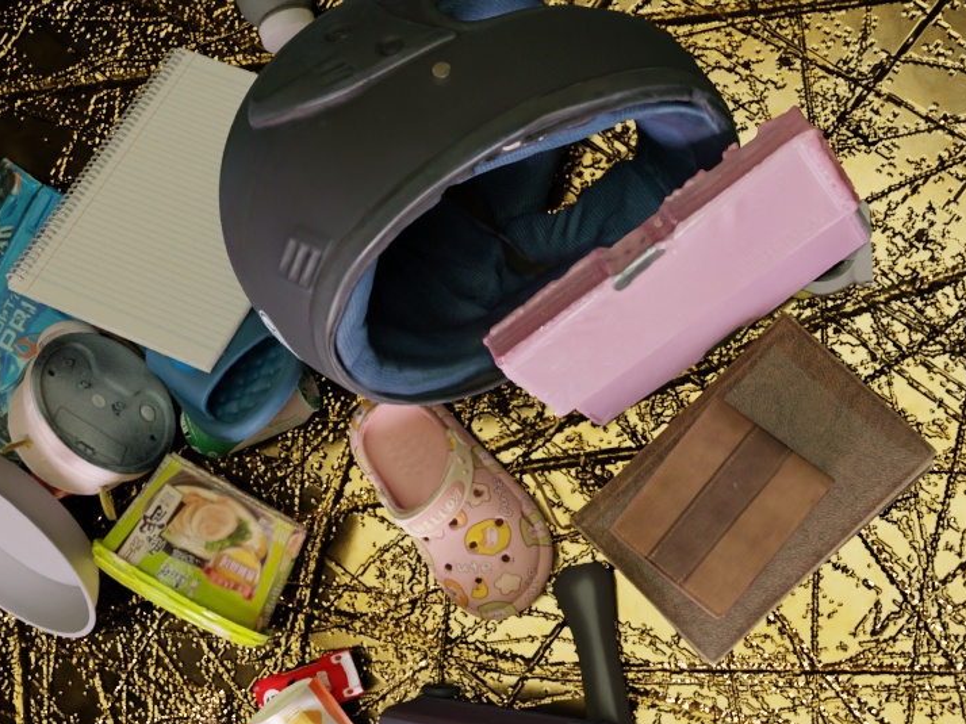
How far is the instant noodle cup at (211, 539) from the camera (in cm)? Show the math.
Opposite edges: (94, 541), (267, 639)
True size across the line of sight ~ 14.6 cm
Size in the image = sqrt((267 - 94)**2 + (639 - 541)**2) = 199 px
Focal length ~ 1240 px
Distance = focal length * true size / size in the image = 1240 * 14.6 / 199 = 91.0 cm
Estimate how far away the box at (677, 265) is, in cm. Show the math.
Opposite edges: (526, 392), (838, 162)
True size across the line of sight ~ 24.8 cm
Size in the image = sqrt((838 - 526)**2 + (392 - 162)**2) = 388 px
Distance = focal length * true size / size in the image = 1240 * 24.8 / 388 = 79.3 cm
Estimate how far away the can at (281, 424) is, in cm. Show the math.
Opposite edges: (186, 440), (320, 395)
True size across the line of sight ~ 10.8 cm
Size in the image = sqrt((320 - 186)**2 + (440 - 395)**2) = 141 px
Distance = focal length * true size / size in the image = 1240 * 10.8 / 141 = 95.0 cm
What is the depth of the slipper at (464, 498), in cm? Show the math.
Opposite edges: (365, 401), (517, 615)
True size across the line of sight ~ 18.9 cm
Size in the image = sqrt((517 - 365)**2 + (615 - 401)**2) = 262 px
Distance = focal length * true size / size in the image = 1240 * 18.9 / 262 = 89.5 cm
